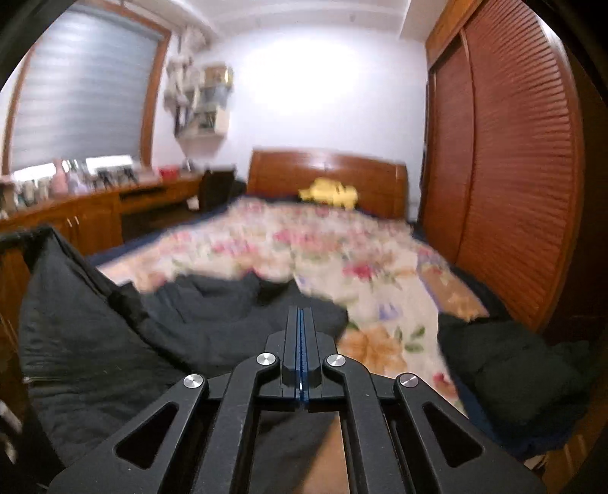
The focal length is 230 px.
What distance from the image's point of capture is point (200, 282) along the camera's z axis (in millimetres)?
619

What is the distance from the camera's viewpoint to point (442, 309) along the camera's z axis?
1.857 ft

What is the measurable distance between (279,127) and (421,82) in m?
1.54

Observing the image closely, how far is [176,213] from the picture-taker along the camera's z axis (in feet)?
5.90

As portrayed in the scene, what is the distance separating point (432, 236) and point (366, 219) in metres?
0.53

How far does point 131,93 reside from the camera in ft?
4.37

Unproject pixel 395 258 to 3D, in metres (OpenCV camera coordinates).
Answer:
(0.420, 0.030, 0.939)

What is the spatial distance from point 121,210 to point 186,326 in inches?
50.46

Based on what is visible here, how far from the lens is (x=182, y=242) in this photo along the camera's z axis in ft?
3.32

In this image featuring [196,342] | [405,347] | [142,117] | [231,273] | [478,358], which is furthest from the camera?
[142,117]

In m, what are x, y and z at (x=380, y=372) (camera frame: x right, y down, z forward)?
(0.163, 0.235, 0.391)

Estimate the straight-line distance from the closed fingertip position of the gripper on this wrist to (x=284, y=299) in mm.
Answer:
503

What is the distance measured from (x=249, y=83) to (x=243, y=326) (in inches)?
97.20

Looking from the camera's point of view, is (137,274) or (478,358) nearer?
(478,358)

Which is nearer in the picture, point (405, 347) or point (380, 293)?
point (405, 347)

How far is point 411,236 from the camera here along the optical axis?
1391 millimetres

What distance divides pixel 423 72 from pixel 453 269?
2107 mm

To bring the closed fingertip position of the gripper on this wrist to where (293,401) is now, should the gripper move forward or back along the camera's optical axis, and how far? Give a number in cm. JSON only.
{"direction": "back", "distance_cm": 6.6}

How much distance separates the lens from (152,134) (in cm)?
172.8

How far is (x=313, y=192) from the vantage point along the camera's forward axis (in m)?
1.87

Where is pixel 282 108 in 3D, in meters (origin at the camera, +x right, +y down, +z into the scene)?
(-0.139, -1.401, 1.992)

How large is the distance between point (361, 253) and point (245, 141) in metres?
1.79

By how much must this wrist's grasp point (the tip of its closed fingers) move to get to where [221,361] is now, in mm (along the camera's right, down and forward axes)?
(-129, 151, 223)

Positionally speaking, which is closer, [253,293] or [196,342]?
[196,342]

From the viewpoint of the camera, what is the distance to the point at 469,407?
238 mm

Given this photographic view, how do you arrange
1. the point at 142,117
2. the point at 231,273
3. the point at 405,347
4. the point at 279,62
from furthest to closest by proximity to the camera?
the point at 279,62 → the point at 142,117 → the point at 231,273 → the point at 405,347

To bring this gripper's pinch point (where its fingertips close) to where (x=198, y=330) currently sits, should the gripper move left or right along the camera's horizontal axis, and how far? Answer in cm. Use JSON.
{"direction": "left", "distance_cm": 20.3}
